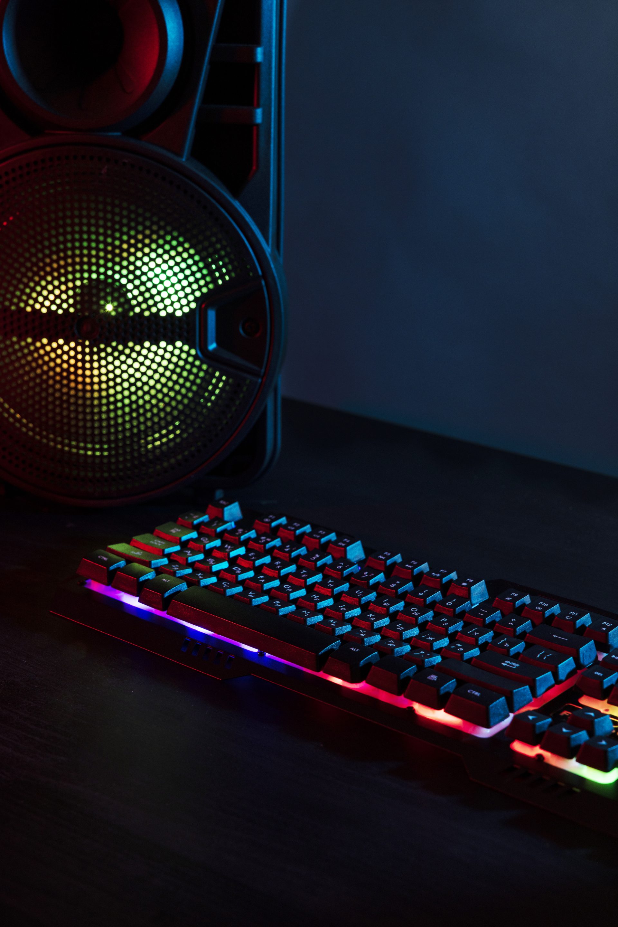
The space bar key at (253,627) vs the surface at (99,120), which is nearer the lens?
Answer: space bar key at (253,627)
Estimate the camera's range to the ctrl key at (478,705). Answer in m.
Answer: 0.705
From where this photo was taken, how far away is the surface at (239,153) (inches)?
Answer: 39.8
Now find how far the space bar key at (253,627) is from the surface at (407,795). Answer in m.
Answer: 0.153
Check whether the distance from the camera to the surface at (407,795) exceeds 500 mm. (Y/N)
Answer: Y
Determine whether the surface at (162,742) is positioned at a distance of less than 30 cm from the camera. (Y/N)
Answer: N
